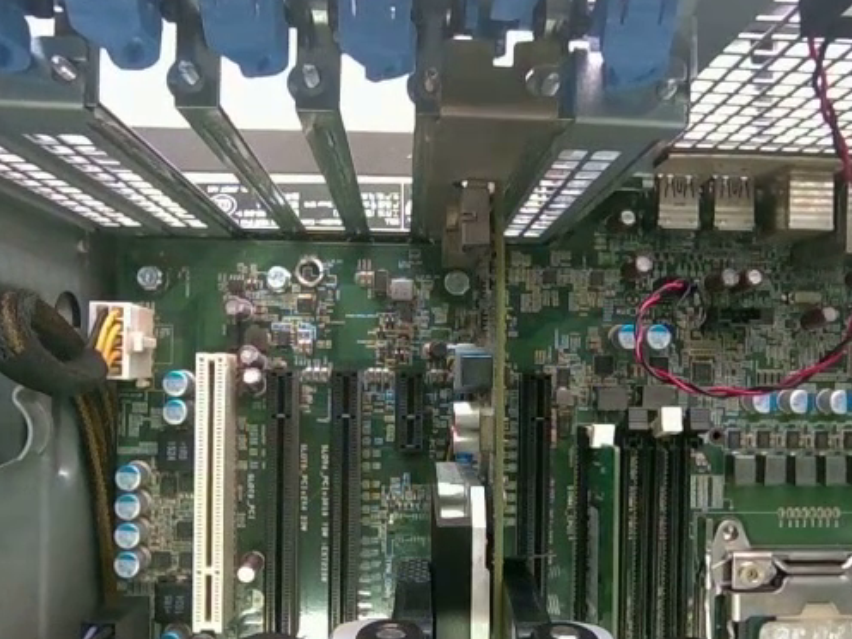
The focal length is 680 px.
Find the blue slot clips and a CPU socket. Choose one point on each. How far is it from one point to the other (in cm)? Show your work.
Blue slot clips: at (377, 9), depth ≈ 10.0 cm
CPU socket: at (815, 638), depth ≈ 22.1 cm
Gap across the image ≈ 19.5 cm
Depth gap = 22.1 - 10.0 = 12.1 cm
Straight-line distance = √(gap across the image² + depth gap²) = √(19.5² + 12.1²) = 22.9 cm
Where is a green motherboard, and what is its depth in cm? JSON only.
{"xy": [351, 328], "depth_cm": 22.2}
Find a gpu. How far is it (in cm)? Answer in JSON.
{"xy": [462, 543], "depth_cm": 13.8}
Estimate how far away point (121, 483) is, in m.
0.21
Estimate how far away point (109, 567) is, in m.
0.21
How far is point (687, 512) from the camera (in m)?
0.23
